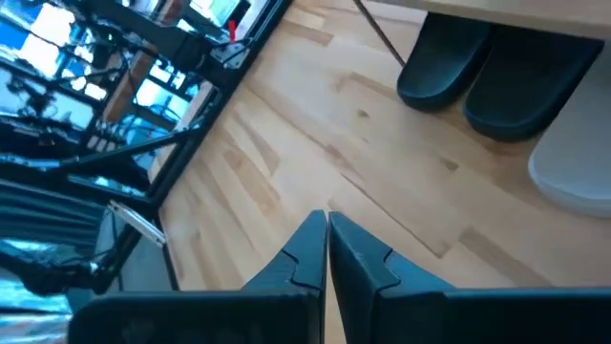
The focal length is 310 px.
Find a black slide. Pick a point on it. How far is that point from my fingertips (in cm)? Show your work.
Where the fingertips would meet: pixel (334, 226), depth ~ 10.9 cm
Black slide: pixel (539, 61), depth ~ 28.1 cm
Forward = object depth - fingertip depth = 28.1 - 10.9 = 17.2 cm
Right of the fingertips ~ 20.4 cm
Down from the fingertips ~ -12.0 cm
Distance = sqrt(forward**2 + right**2 + down**2) = sqrt(17.2**2 + 20.4**2 + (-12.0)**2) = 29.3 cm
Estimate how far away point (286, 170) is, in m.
0.496
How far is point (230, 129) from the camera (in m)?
0.677
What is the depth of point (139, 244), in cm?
79.9
